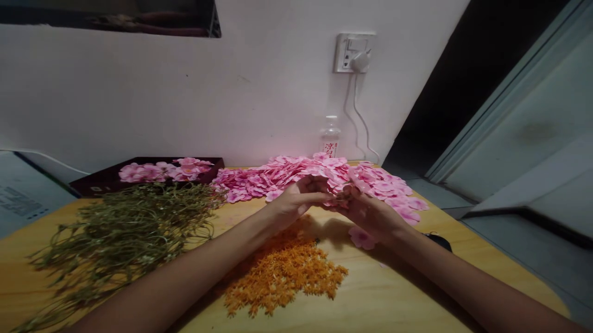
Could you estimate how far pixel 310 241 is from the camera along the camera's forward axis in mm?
263

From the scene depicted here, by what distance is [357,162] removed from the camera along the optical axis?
0.565 metres

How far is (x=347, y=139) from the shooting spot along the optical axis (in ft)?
1.705

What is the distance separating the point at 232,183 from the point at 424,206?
18.90 inches

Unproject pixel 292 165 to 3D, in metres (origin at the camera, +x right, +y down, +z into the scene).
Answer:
(-0.022, -0.010, 0.403)

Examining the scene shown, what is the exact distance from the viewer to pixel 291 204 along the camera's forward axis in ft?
0.659

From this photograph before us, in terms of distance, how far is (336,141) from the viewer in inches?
17.90

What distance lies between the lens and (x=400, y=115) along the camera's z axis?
1.536ft

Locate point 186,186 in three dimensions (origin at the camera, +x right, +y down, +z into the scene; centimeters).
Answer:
(-26.6, 5.5, 34.0)

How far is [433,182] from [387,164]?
0.447 metres

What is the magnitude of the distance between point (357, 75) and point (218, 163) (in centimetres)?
51.1

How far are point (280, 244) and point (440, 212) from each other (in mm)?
356

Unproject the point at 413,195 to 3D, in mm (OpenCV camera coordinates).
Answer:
(290, 94, 376)

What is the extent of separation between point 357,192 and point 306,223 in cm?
15.0

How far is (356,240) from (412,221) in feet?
0.443

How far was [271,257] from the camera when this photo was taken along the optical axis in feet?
0.744

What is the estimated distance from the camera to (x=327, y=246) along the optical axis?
0.846 feet

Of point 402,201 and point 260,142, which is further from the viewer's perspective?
point 260,142

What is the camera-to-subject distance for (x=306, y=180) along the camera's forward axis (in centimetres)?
24.9
